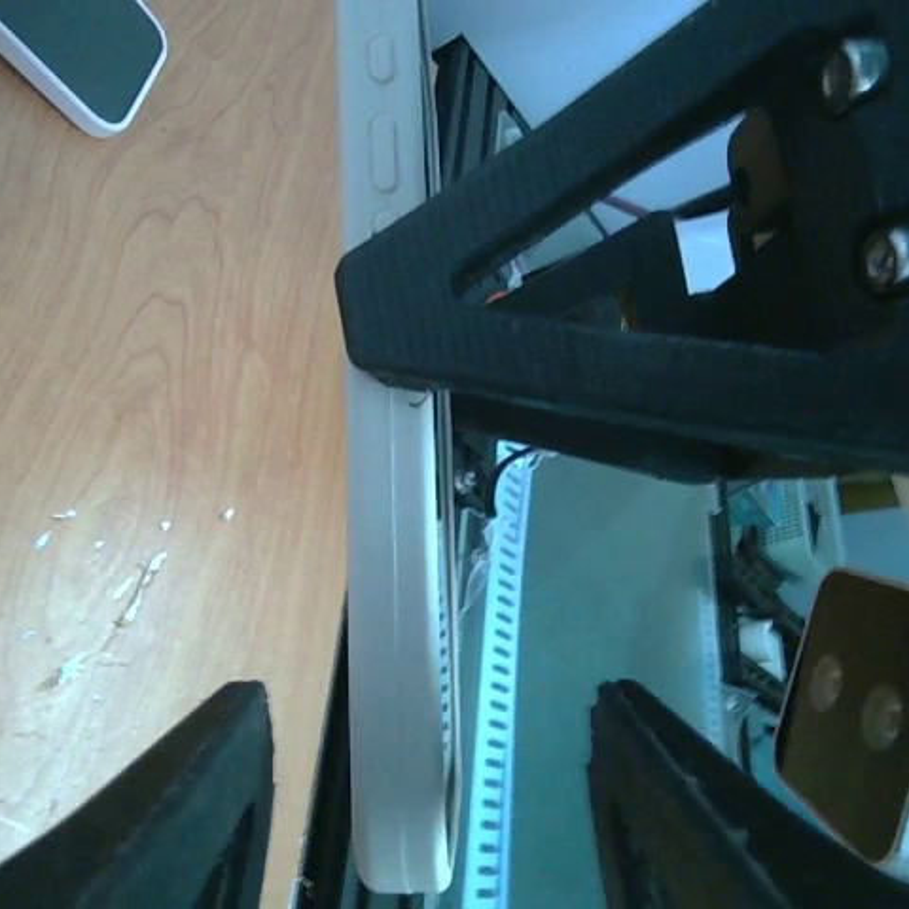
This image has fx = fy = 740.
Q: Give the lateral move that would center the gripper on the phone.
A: left: 5.6 in
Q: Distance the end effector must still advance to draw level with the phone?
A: 11.1 in
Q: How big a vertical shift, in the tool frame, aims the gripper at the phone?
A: up: 3.8 in
